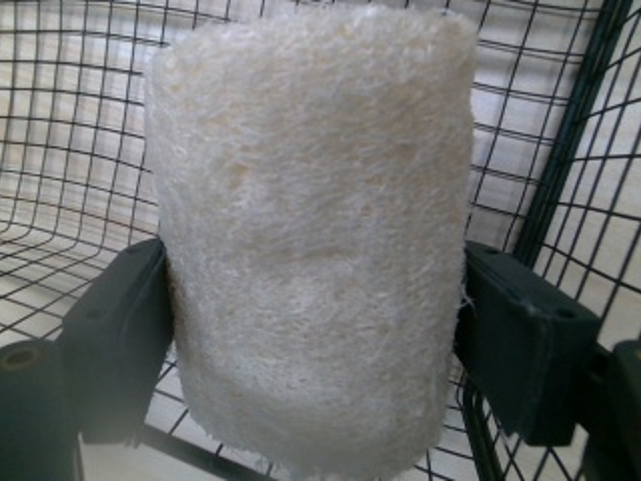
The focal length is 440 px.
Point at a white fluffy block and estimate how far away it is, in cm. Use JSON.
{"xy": [311, 115], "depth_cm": 5.5}
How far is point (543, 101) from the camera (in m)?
0.138
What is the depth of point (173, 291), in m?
0.078
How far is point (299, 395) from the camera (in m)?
0.070
